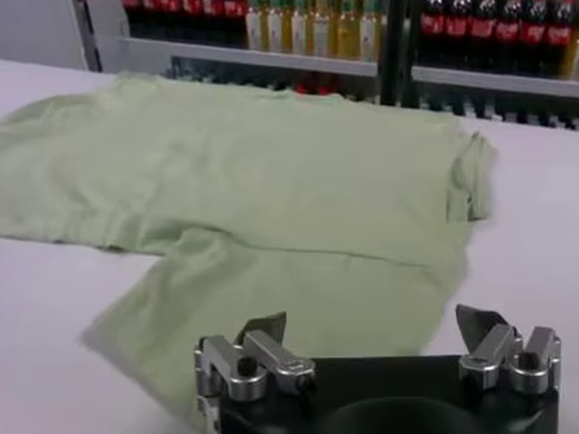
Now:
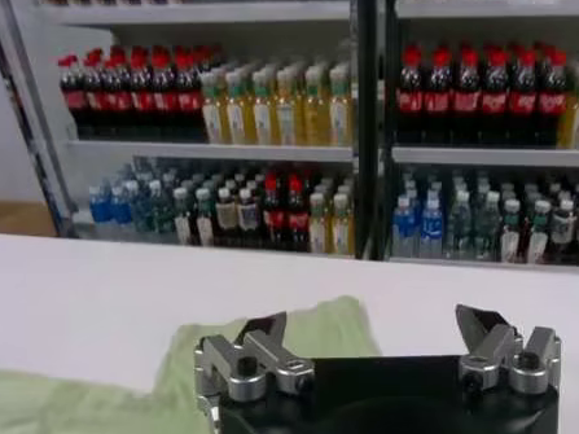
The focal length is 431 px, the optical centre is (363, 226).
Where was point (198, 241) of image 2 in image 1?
hidden
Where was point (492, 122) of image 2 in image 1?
[503, 50]
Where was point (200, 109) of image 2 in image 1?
[243, 16]
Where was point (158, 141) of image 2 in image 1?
[202, 44]
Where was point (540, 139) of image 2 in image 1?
[544, 69]
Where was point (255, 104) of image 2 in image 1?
[293, 16]
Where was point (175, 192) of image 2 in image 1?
hidden
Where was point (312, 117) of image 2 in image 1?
[344, 32]
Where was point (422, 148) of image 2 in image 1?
[439, 69]
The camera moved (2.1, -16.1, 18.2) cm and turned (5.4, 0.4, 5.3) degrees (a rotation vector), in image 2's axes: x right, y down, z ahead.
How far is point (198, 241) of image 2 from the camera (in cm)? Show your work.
In image 1: hidden, so can't triangulate
Depth by eye ~ 136.7 cm
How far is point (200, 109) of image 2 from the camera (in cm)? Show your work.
In image 1: (243, 16)
Lens distortion: small
Without the rotation = (243, 16) rotated by (-5.4, -0.4, -5.3) degrees = (228, 75)
Shift in y = 75 - 109 = -34 px
Pixels from centre = 75 - 226 = -151 px
Depth = (focal length * move down - pixels from centre * move ahead) / shift = (431 * (-16.1) - (-151) * 18.2) / (-34) = (-6939.1 - (-2748.2)) / (-34) = -4190.9 / (-34) = 123.3 cm
